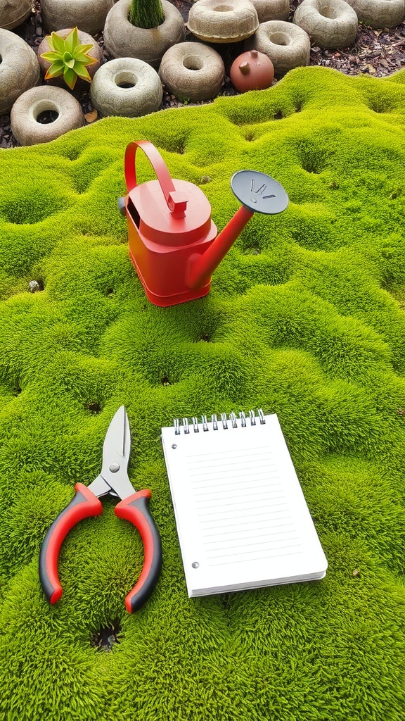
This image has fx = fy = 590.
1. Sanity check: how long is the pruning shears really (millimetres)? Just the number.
199
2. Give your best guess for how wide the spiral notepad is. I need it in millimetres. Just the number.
129
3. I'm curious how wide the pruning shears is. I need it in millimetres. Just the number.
93
